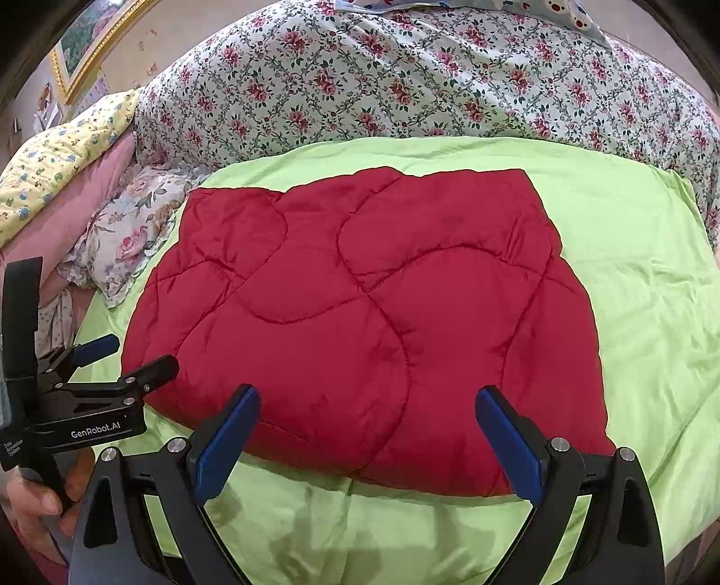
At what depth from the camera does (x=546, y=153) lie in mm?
386

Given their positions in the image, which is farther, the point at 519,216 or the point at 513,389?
the point at 519,216

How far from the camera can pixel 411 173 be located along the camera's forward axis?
0.43 m

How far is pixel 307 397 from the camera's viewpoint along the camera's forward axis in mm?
163

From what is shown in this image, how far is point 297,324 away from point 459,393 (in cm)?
11.7

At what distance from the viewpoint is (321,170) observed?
46.1 centimetres

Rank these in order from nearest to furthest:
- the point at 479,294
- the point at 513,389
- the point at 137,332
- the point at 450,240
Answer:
the point at 513,389, the point at 479,294, the point at 450,240, the point at 137,332

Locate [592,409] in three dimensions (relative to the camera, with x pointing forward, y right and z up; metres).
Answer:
(0.123, 0.145, -0.065)

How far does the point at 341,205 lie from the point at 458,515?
0.975 feet

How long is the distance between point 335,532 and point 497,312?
222 mm

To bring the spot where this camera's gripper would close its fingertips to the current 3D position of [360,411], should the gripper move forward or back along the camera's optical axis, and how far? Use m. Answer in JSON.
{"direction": "forward", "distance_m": 0.028}

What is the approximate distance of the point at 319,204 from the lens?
27.5cm

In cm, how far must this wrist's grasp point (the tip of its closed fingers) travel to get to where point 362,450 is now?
5.5

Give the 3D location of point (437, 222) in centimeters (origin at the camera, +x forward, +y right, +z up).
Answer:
(21.3, 5.9, 6.9)

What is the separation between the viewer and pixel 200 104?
412mm

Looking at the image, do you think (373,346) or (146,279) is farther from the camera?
(146,279)

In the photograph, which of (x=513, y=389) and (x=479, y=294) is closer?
(x=513, y=389)

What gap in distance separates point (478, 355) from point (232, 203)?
0.31m

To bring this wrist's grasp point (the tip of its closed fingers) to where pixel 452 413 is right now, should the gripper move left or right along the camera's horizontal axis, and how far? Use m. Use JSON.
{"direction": "right", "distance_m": 0.050}

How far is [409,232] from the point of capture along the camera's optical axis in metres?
0.21

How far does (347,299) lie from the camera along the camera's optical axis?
0.19 meters

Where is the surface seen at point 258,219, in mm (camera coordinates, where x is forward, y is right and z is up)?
(285, -119, 99)

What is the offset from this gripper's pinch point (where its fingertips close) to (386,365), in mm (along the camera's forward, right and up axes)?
(40, 13, 1)

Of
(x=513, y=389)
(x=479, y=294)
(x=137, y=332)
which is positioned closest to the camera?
(x=513, y=389)

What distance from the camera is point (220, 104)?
41.9 cm

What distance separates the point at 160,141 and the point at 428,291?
2.562 feet

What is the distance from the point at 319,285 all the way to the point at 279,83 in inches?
18.82
